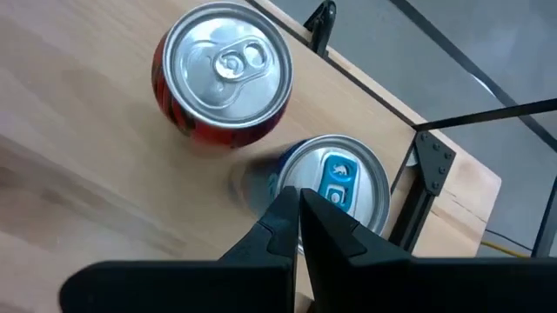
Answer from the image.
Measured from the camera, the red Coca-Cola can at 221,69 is 4.6 inches away.
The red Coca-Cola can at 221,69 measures 2.3 inches across.
